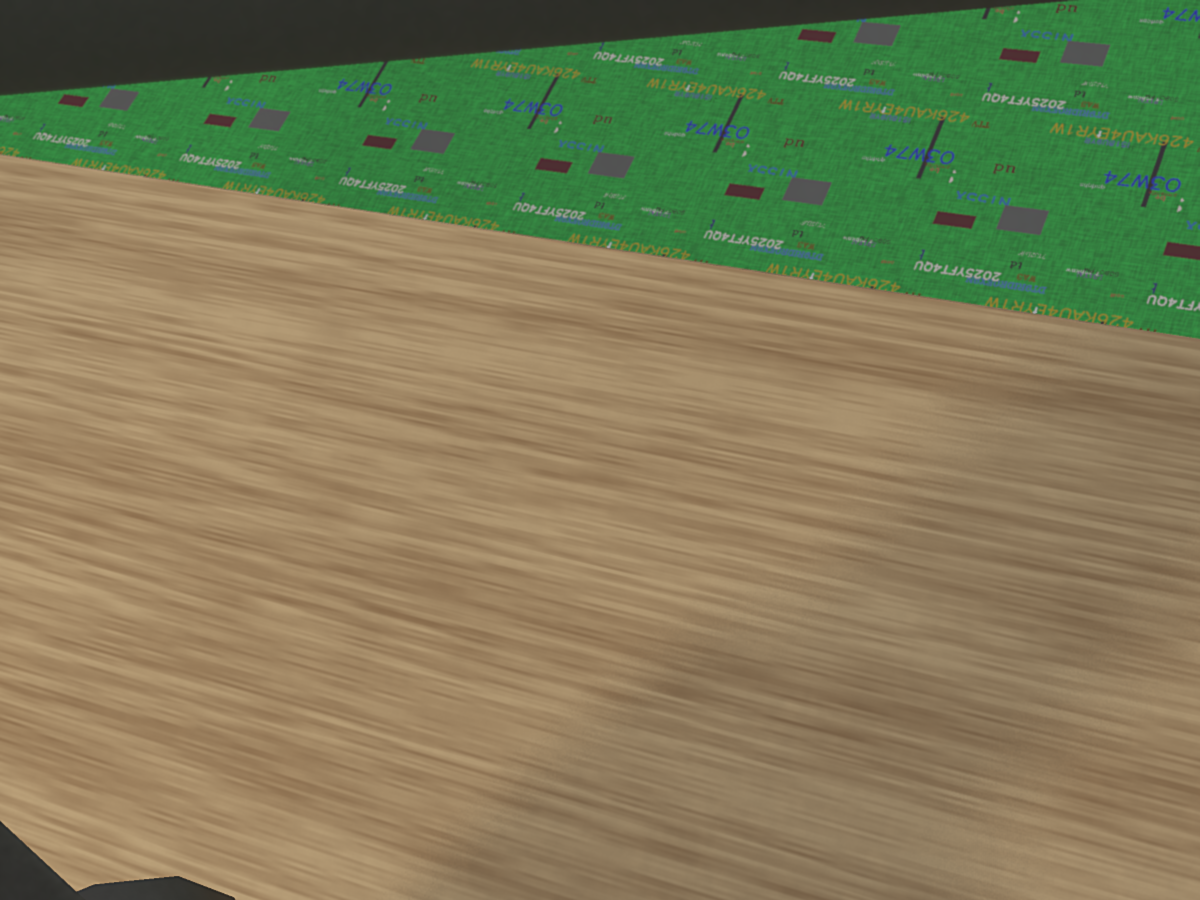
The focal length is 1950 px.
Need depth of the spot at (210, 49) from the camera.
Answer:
It's 18.1 centimetres away.
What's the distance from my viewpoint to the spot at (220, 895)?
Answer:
Depth: 46.9 centimetres.
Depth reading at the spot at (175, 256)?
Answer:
74.9 centimetres, roughly.
